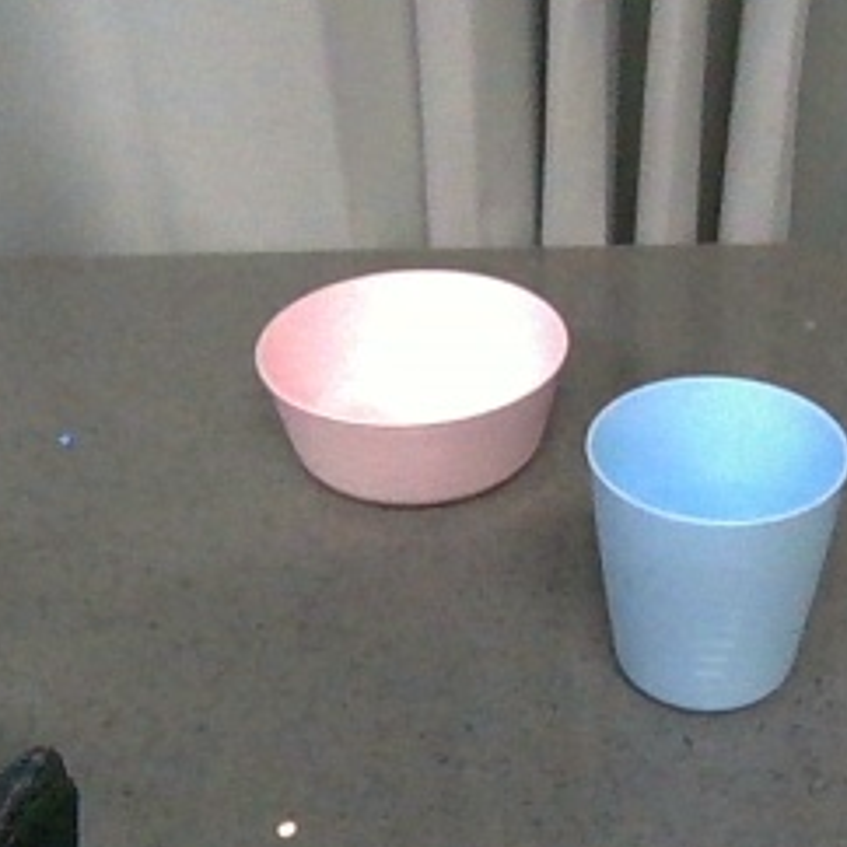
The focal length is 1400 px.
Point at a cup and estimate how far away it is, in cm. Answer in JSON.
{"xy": [722, 470], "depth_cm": 44.6}
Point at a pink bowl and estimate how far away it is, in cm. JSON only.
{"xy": [411, 379], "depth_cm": 59.4}
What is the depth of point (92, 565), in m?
0.497
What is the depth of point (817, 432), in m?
0.421
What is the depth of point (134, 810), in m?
0.399
